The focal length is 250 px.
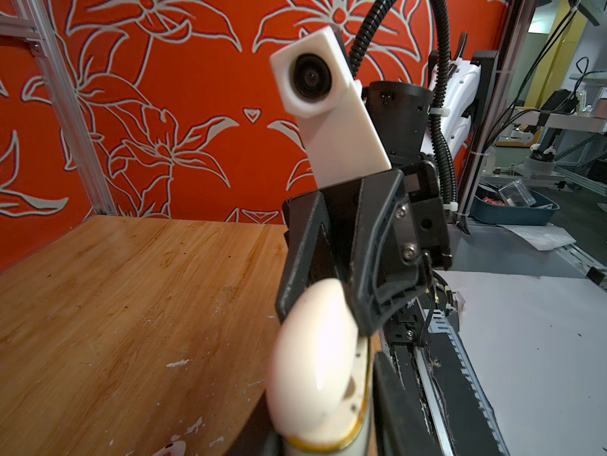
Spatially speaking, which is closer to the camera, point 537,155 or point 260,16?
point 260,16

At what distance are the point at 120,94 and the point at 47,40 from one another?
0.485ft

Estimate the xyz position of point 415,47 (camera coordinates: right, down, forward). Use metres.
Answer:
(0.257, -0.383, 0.541)

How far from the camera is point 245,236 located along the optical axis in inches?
25.69

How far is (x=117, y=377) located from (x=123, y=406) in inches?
1.76

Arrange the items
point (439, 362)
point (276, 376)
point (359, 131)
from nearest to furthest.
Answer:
point (276, 376) → point (359, 131) → point (439, 362)

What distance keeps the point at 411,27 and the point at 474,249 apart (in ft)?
1.67

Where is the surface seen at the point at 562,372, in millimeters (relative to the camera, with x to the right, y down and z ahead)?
(384, 201, 341)

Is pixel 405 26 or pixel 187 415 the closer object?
pixel 187 415

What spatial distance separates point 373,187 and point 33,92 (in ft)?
2.74

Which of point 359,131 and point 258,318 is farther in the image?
point 258,318

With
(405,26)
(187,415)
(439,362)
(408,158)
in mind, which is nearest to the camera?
(408,158)

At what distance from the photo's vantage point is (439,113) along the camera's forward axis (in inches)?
7.67

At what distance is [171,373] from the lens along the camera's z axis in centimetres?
37.7

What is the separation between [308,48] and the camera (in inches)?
4.65

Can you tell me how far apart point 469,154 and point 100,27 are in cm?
91.0

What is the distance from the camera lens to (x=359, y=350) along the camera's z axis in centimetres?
7.7

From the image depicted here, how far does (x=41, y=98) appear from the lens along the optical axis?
0.64m

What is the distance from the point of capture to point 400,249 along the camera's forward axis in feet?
0.43

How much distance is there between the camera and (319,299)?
0.269 ft

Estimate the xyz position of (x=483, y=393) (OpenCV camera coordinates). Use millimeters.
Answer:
(245, 210, 327)

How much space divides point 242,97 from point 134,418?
592 mm

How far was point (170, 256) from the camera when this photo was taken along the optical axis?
59.2 cm
